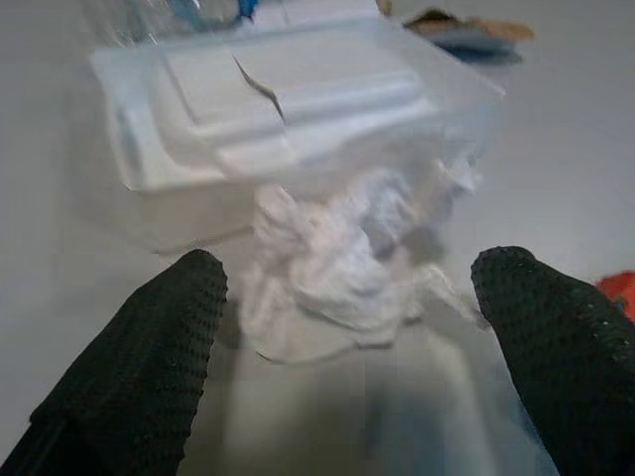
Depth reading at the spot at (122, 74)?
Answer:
17.1 cm.
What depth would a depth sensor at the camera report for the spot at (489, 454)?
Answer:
11.1 cm.
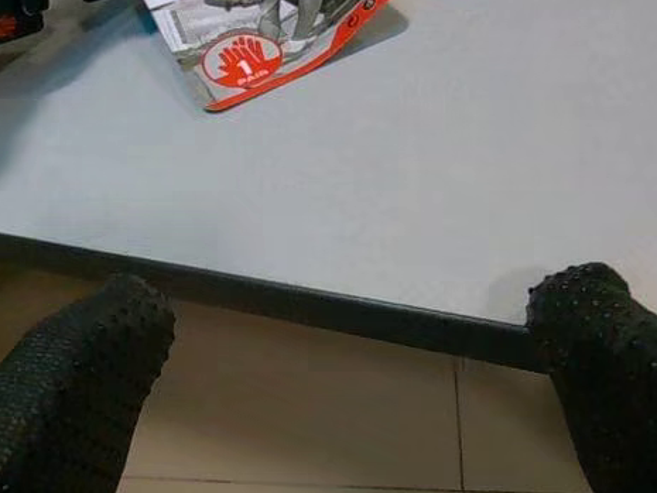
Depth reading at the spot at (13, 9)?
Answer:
20.3 cm.
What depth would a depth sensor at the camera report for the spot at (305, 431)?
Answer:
89.6 cm.
